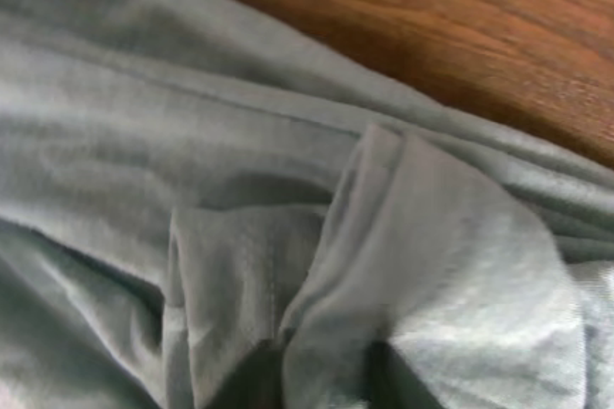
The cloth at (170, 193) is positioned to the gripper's left.
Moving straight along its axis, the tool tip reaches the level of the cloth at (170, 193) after 2.6 cm.
